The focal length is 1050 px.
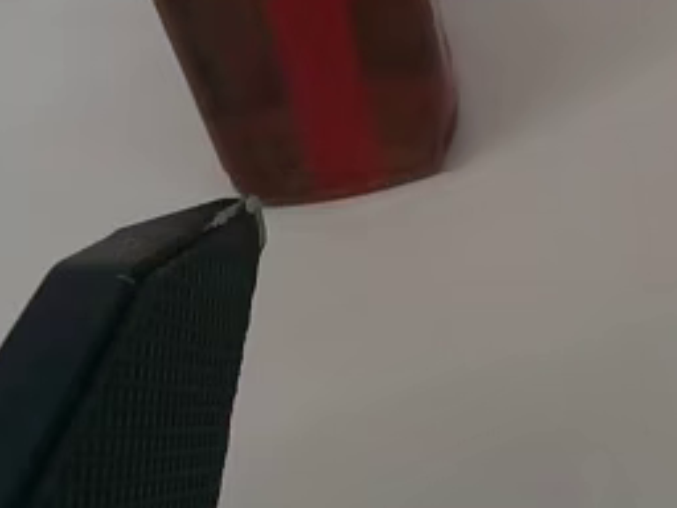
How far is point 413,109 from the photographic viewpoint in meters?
0.19

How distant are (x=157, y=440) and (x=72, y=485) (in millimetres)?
12

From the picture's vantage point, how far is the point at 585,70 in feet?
0.68

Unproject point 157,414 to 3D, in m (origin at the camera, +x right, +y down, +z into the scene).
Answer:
(-0.012, 0.011, 0.081)

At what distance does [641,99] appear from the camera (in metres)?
0.20

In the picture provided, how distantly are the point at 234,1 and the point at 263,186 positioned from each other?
39mm

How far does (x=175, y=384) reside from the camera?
8.4 centimetres

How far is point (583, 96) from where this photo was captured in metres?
0.20

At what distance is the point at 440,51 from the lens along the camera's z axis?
0.621 ft

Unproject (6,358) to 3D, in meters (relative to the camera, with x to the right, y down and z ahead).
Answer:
(-0.021, 0.006, 0.074)

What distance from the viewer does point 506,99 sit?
206 millimetres

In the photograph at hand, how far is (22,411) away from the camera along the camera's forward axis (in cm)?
7.0

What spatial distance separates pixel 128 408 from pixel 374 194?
126 mm

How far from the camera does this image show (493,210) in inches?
7.46

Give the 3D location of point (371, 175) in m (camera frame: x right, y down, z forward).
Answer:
(0.006, -0.015, 0.196)
